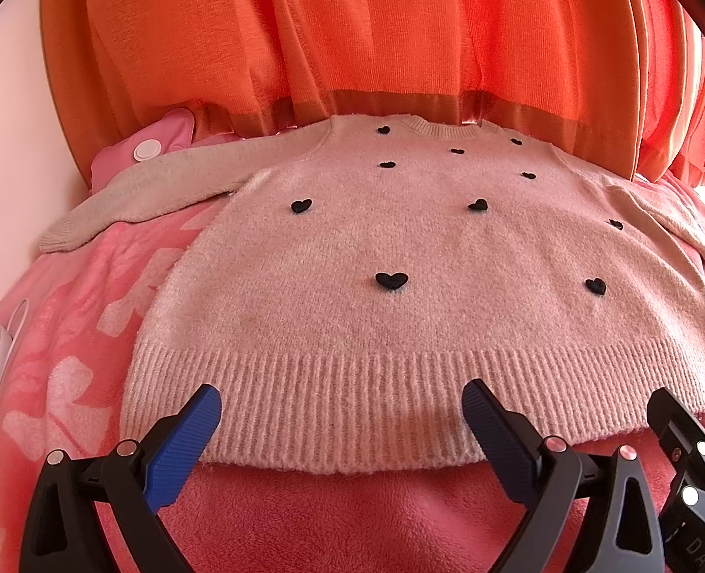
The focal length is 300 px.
Work out how far the white round button at <148, 149> is from the camera's viewpoint. Report lengths in cm.
=> roughly 37.4 centimeters
Quick one: depth of the pale pink sweater at <389, 253>, in cm?
=> roughly 20.6 centimeters
Give me the range from the camera to the coral pink blanket at <340, 530>. Report lengths in cm.
=> roughly 9.0 centimeters
Nearer to camera: point <561, 123>, or point <534, 419>?
=> point <534, 419>
